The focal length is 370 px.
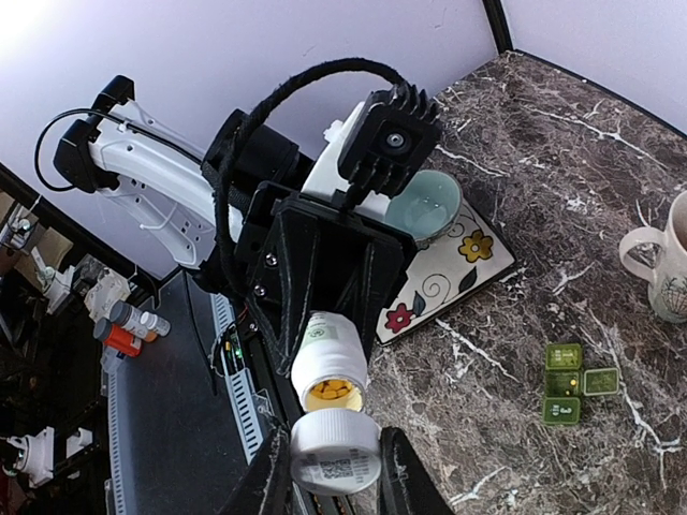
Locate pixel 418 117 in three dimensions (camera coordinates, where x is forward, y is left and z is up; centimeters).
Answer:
(14.6, -3.6, 6.0)

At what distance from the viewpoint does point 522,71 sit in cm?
61.9

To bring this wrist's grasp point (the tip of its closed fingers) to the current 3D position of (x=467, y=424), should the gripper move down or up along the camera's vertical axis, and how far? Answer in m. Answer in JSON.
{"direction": "down", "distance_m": 0.134}

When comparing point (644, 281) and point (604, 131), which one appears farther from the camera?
point (604, 131)

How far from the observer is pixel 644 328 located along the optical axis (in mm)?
309

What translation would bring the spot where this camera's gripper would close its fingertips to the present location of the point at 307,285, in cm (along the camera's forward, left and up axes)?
(6.6, 1.2, 4.0)

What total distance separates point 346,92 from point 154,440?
76.5 centimetres

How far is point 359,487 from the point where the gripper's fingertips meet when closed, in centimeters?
2.9

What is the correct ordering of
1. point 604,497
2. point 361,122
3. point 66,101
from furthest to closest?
point 66,101, point 604,497, point 361,122

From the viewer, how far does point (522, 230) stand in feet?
1.50

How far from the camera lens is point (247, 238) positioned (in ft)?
0.67

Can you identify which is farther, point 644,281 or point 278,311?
point 644,281

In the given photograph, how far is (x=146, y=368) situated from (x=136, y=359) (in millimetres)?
52

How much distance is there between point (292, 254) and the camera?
0.17 metres

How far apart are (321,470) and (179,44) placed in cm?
66.5

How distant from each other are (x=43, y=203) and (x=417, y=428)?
765 mm

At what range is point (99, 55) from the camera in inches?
18.67

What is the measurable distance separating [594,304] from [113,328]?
82.5 centimetres

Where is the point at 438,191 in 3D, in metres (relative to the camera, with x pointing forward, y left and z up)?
(0.487, -0.144, 0.092)

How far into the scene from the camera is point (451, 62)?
2.352 feet

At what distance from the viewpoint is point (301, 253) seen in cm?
16.8

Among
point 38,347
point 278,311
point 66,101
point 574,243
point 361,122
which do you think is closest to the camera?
point 361,122

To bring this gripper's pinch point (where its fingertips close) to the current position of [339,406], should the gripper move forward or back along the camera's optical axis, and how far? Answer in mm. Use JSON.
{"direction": "forward", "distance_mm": 26}

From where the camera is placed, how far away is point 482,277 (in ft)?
1.43

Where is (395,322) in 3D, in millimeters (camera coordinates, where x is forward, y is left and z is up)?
(467, -80, -83)

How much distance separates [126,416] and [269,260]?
0.69m

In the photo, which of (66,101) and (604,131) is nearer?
(604,131)
